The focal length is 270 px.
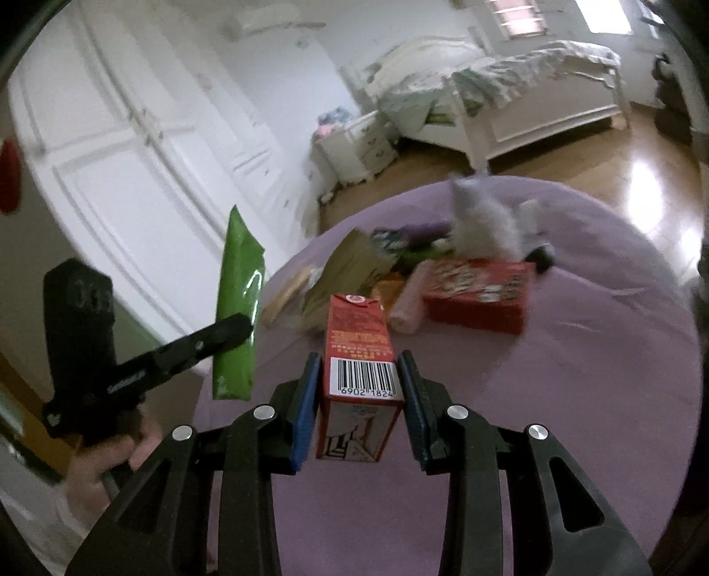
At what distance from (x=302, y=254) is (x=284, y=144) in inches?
92.86

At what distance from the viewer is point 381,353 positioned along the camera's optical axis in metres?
0.121

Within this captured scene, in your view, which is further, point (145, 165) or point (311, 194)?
point (311, 194)

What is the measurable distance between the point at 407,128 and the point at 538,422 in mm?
2761

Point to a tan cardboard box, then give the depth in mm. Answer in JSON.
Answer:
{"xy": [350, 270], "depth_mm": 267}

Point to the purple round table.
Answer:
(598, 355)

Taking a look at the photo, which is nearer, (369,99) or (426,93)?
(426,93)

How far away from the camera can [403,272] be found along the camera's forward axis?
0.949ft

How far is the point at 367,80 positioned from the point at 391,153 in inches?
44.09

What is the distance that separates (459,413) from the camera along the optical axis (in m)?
0.076

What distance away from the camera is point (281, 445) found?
7.0cm

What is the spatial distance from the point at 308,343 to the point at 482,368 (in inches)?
7.72

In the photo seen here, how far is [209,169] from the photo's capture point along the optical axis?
0.815 meters

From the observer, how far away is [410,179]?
206.2 cm

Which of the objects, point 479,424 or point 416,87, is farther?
point 416,87

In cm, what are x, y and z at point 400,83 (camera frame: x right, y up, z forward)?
(50.8, 245.4, 243.8)

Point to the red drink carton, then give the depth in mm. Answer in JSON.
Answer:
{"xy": [357, 337], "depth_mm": 134}

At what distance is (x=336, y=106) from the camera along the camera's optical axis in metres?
2.568

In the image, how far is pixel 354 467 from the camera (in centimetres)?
18.1

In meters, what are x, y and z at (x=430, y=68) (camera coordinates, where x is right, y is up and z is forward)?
(0.884, 2.716, 2.341)
